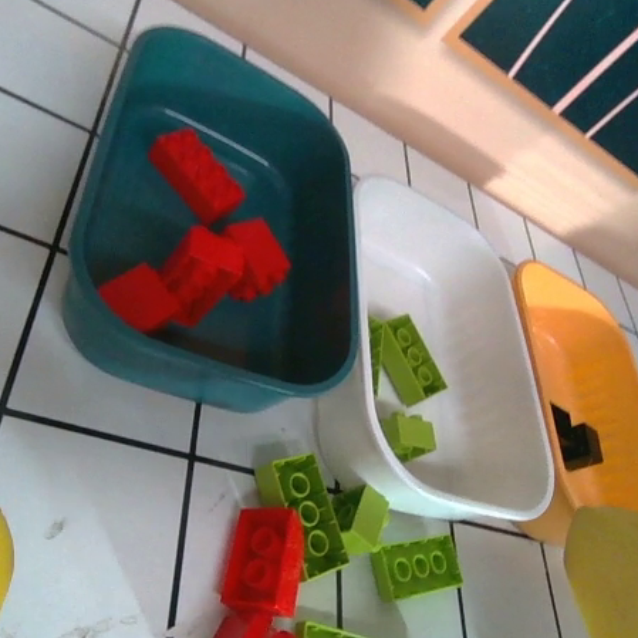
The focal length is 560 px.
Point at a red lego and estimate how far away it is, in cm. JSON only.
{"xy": [185, 161], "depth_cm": 37.3}
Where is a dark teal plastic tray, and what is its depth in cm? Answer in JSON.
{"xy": [283, 345], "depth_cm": 36.8}
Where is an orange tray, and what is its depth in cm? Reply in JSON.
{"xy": [586, 371], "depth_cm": 55.3}
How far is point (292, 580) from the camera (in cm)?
27.2
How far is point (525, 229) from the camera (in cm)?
68.3
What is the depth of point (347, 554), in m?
0.305
